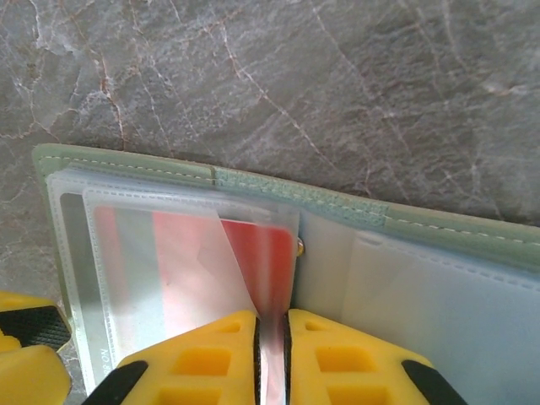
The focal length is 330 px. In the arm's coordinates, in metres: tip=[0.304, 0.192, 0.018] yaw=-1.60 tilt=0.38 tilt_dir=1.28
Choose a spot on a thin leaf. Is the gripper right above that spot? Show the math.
Thin leaf: at (272, 354)
Going straight down, the gripper lands at: (274, 323)
Offset right in the image ≈ 0.000 m
Offset up in the image ≈ -0.008 m
Image right, in the arm's axes = (cos(yaw), sin(yaw)) = (cos(-1.60), sin(-1.60)) = (-0.029, -1.000)
Image up, in the arm's axes = (-sin(yaw), cos(yaw)) = (1.000, -0.029)
Move = offset right × image right + offset up × image up = 0.000 × (-0.029, -1.000) + (-0.008) × (1.000, -0.029) = (-0.008, 0.000) m
Goal = tip + move = (0.304, 0.192) + (-0.008, 0.000) = (0.296, 0.192) m
Distance to move = √((-0.008)² + 0.000²) = 0.008 m
Lined up (within 0.02 m)? 0.008 < 0.02, so yes
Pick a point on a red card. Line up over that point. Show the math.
Red card: at (261, 250)
Going straight down, the gripper lands at: (274, 323)
Offset right in the image ≈ -0.002 m
Offset up in the image ≈ 0.026 m
Image right, in the arm's axes = (cos(yaw), sin(yaw)) = (cos(-1.60), sin(-1.60)) = (-0.029, -1.000)
Image up, in the arm's axes = (-sin(yaw), cos(yaw)) = (1.000, -0.029)
Move = offset right × image right + offset up × image up = -0.002 × (-0.029, -1.000) + 0.026 × (1.000, -0.029) = (0.026, 0.001) m
Goal = tip + move = (0.304, 0.192) + (0.026, 0.001) = (0.330, 0.193) m
Distance to move = √(0.026² + 0.001²) = 0.026 m
Lined up before moving (within 0.02 m)? 0.026 ≥ 0.02, so no
